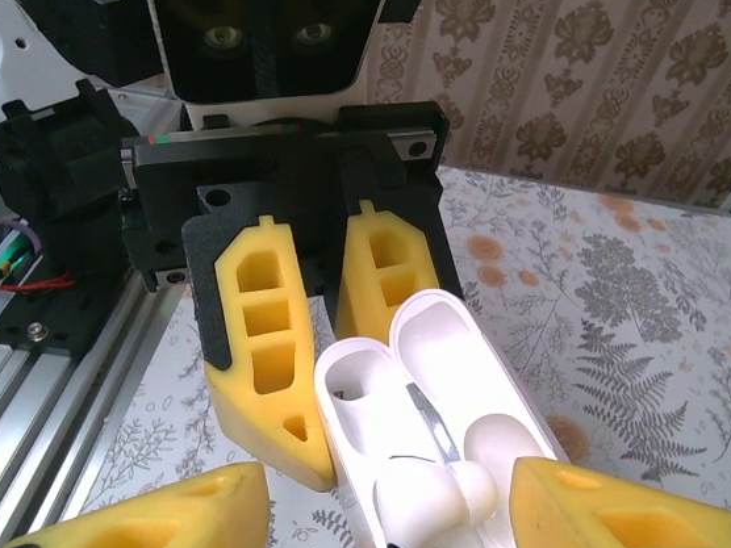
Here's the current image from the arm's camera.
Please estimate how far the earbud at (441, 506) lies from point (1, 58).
36.4cm.
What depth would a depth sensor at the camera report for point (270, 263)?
12.9cm.
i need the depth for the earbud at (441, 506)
8.8cm.
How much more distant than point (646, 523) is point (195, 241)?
5.7cm.
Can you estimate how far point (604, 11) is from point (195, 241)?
61.8cm.
